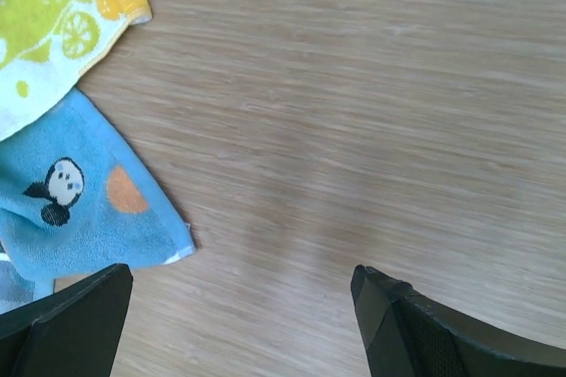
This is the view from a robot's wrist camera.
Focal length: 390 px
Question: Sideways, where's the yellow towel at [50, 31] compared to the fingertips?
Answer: 15.4 centimeters left

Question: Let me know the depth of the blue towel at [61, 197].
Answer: 31.8 centimeters

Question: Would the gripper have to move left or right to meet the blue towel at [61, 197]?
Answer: Left

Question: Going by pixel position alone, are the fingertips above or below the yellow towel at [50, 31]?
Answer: Below

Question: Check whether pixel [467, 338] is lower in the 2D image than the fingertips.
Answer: Yes

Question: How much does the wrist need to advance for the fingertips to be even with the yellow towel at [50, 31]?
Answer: 23.3 centimeters

